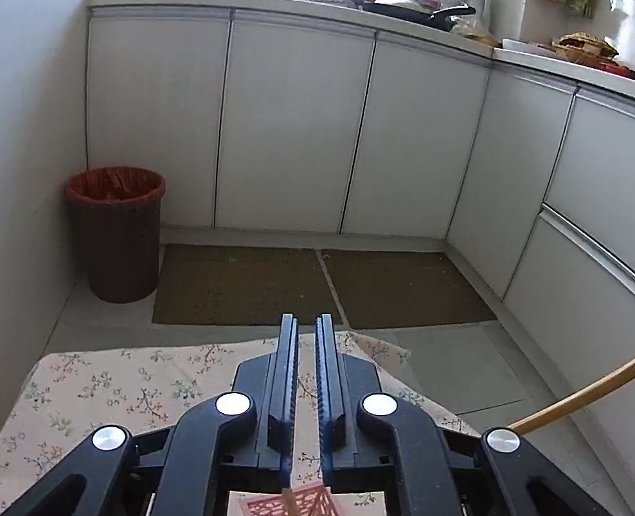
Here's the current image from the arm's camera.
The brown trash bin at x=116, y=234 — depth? 84.1 centimeters
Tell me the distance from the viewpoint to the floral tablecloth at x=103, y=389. 43.3 centimeters
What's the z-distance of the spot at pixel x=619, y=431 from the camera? 61.6 centimeters
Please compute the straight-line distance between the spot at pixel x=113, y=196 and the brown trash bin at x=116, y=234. 20.0 centimeters
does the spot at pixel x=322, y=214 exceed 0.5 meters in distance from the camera yep
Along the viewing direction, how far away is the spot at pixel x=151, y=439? 7.4 centimeters
